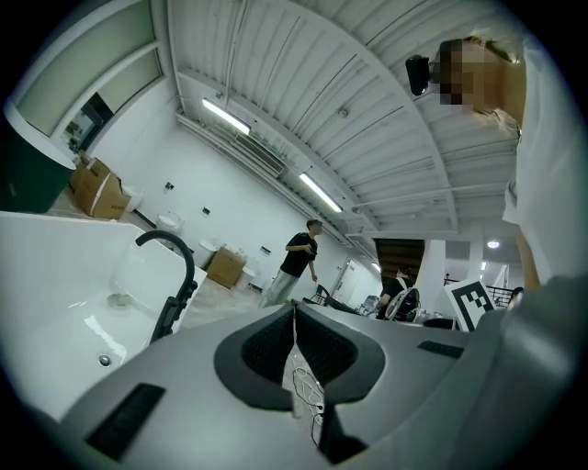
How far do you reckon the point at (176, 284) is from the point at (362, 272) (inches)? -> Roughly 212.2 in.
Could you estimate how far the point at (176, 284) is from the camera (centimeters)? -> Roughly 82.1 cm.
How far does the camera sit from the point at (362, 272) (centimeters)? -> Roughly 479.9 cm.
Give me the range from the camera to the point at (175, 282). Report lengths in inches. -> Roughly 32.4 in.
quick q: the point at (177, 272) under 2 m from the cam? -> Yes.
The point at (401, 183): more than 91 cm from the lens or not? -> Yes.
